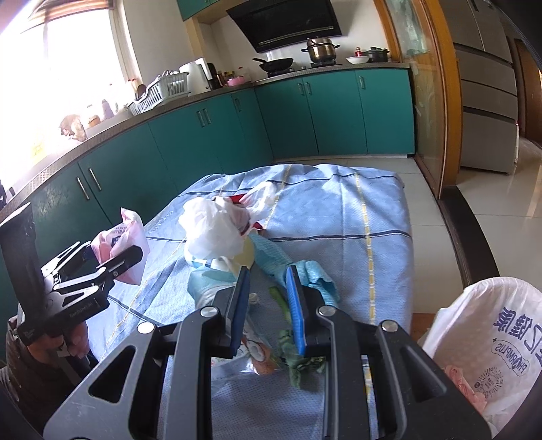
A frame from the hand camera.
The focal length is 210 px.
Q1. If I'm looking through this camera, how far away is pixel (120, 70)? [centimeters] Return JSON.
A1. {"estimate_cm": 96.3}

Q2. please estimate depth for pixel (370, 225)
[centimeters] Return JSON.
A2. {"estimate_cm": 27.0}

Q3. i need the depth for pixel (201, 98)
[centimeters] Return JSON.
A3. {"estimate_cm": 102.2}

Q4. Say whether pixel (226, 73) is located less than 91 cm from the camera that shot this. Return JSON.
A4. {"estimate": false}

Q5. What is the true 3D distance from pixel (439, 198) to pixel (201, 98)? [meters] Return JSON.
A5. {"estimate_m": 1.522}

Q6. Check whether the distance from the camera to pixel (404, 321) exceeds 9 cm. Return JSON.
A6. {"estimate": true}

